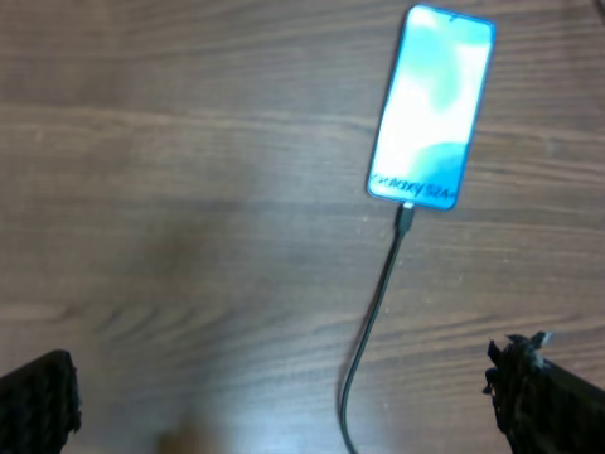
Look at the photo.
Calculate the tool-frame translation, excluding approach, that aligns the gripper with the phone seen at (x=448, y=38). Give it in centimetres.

14 right, 6 up

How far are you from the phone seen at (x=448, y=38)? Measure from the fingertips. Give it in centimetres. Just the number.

33

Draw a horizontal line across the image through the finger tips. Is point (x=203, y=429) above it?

no

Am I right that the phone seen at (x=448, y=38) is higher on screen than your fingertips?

yes

